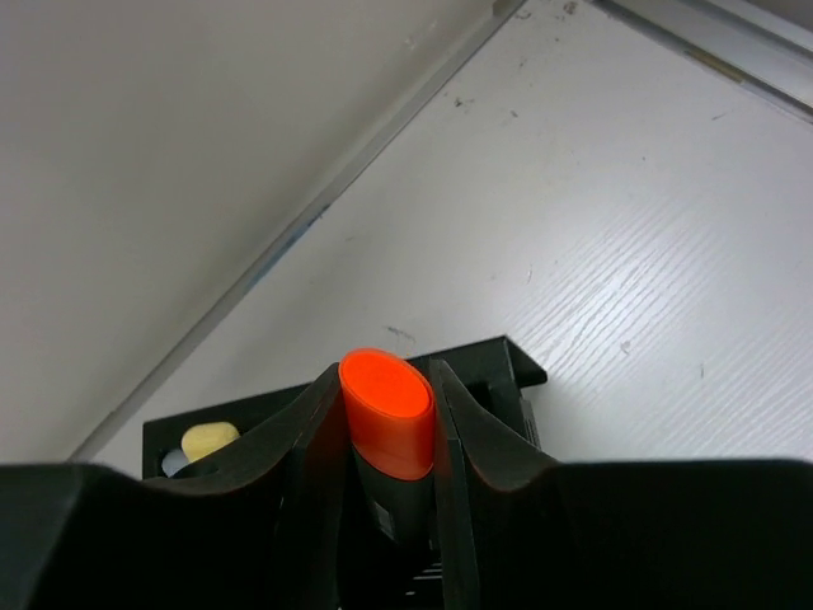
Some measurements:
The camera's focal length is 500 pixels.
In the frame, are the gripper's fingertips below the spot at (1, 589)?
No
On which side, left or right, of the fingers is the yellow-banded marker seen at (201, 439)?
Left
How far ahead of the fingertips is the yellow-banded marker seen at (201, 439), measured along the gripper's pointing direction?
Roughly 1.1 centimeters
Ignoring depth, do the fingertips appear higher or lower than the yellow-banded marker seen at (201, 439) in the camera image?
Higher
